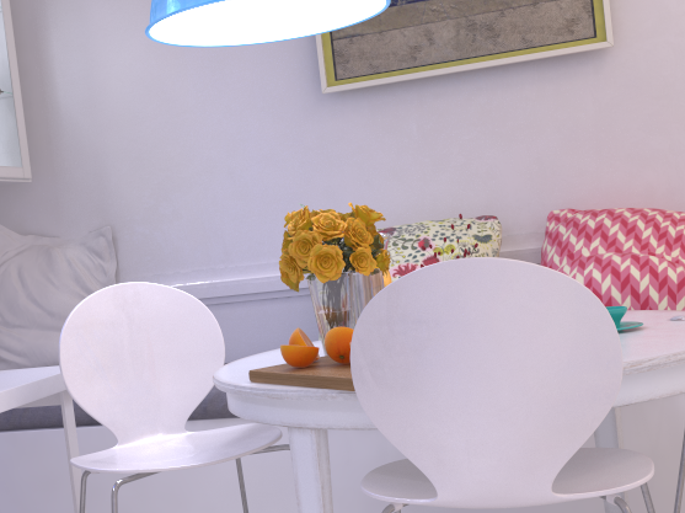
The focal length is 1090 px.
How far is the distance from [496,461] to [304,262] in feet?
2.18

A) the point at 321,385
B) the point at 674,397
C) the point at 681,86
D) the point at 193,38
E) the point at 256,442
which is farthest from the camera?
the point at 681,86

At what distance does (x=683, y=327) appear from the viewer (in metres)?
2.32

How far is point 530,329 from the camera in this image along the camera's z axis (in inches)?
68.6

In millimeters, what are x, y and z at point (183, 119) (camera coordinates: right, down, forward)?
(-593, -510, 4054)

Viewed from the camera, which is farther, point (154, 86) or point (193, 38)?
point (154, 86)

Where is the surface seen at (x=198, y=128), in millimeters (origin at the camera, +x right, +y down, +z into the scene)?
(-535, -476, 4042)

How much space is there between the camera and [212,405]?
3260 millimetres

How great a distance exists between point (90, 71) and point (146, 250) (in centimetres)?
72

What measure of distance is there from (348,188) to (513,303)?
2.22m

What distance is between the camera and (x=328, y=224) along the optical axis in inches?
89.4

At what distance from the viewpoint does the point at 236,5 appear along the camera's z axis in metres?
2.77

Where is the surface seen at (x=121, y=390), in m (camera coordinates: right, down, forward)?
(-0.56, 0.34, 2.70)

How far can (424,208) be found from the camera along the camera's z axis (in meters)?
3.87

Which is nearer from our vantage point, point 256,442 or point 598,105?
point 256,442

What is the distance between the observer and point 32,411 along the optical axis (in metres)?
3.44

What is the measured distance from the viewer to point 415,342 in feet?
5.87

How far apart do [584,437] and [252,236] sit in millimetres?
2367

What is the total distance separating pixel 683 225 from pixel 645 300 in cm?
34

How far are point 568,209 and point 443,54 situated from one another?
0.67m

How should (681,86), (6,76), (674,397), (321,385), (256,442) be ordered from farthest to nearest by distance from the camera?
(6,76), (681,86), (674,397), (256,442), (321,385)

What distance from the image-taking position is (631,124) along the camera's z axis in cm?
370

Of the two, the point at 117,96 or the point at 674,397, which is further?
the point at 117,96
